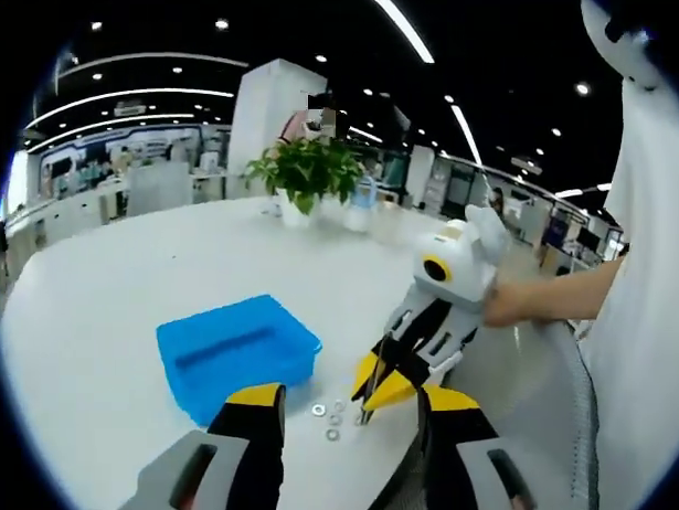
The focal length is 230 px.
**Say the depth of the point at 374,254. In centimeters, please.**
Around 68.7 centimeters.

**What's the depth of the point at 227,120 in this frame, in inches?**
The camera is 155.0 inches from the point at 227,120.

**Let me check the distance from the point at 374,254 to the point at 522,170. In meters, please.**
About 4.763 meters.

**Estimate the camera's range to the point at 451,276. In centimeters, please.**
Estimated at 17.5 centimeters.

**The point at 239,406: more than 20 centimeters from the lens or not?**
No.

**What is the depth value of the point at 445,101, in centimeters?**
Roughly 302.6 centimeters.

